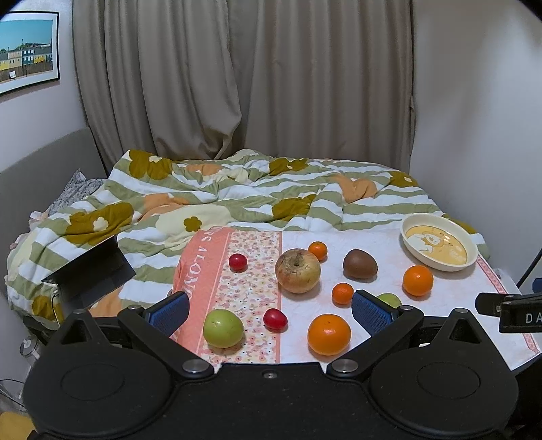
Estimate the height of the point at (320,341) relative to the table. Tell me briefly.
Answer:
Its height is 3.8 centimetres.
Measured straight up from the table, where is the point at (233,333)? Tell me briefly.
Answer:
Its height is 3.6 centimetres.
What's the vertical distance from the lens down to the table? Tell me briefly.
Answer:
The camera is at 32.0 centimetres.
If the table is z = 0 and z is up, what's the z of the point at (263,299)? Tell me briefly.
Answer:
Its height is 0.0 centimetres.
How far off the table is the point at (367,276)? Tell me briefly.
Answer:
Its height is 1.5 centimetres.
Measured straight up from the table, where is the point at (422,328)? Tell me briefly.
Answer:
It's 23.6 centimetres up.
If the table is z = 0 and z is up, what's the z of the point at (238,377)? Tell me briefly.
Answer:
It's 25.6 centimetres up.
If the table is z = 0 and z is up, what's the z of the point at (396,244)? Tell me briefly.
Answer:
It's 0.0 centimetres up.
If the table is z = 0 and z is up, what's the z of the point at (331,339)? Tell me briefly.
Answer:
Its height is 4.1 centimetres.
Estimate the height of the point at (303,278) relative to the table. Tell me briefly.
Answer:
Its height is 4.5 centimetres.
